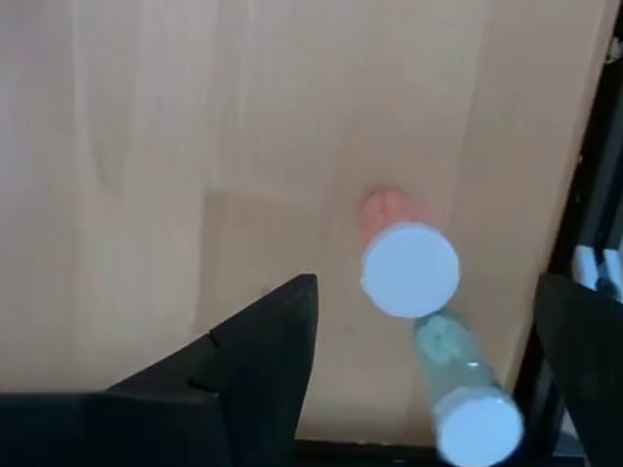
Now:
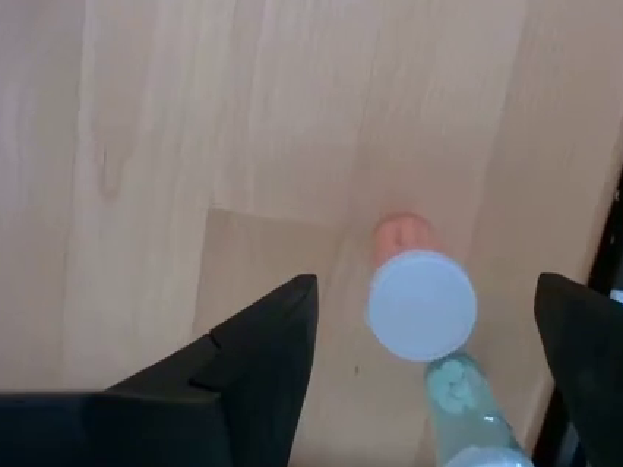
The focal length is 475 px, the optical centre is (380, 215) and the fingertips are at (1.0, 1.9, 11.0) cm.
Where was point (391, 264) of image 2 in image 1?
[380, 238]
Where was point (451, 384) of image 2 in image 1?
[437, 337]
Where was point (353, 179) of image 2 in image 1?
[338, 158]
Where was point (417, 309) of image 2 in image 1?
[407, 274]
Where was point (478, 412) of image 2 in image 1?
[463, 359]
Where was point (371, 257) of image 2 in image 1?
[360, 226]
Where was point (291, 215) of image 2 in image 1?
[284, 193]
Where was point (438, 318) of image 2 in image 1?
[425, 280]
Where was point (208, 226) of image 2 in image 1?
[206, 207]
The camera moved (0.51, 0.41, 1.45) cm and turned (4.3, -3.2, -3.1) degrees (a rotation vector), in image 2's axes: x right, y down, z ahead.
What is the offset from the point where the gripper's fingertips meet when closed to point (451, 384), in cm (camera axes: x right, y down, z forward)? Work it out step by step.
In image 1: (437, 337)
Lens distortion: small
With the camera's turn undone = (437, 337) rotated by (-4.3, 3.2, 3.1) degrees = (458, 381)
Disparity in x = 458 - 451 = 7 px, too small to triangulate
Estimated depth: about 15.8 cm
Right of the camera = (x - centre x) * depth / focal length = (451 - 380) * 15.8 / 475 = 2.4 cm
Down from the camera = (y - centre y) * depth / focal length = (384 - 215) * 15.8 / 475 = 5.6 cm
From the fingertips = (right, down, depth) - fingertips = (2.4, 5.6, 15.8) - (1.0, 1.9, 11.0) = (1.4, 3.7, 4.8) cm
Would the fingertips close on that exact spot? no
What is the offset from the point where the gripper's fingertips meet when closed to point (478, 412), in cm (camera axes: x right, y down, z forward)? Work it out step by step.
In image 1: (463, 359)
Lens distortion: small
With the camera's turn undone = (463, 359) rotated by (-4.3, 3.2, 3.1) degrees = (484, 406)
Disparity in x = 484 - 478 = 6 px, too small to triangulate
Estimated depth: about 14.1 cm
Right of the camera = (x - centre x) * depth / focal length = (478 - 380) * 14.1 / 475 = 2.9 cm
Down from the camera = (y - centre y) * depth / focal length = (412 - 215) * 14.1 / 475 = 5.8 cm
From the fingertips = (right, down, depth) - fingertips = (2.9, 5.8, 14.1) - (1.0, 1.9, 11.0) = (1.9, 3.9, 3.1) cm
Would the fingertips close on that exact spot? no
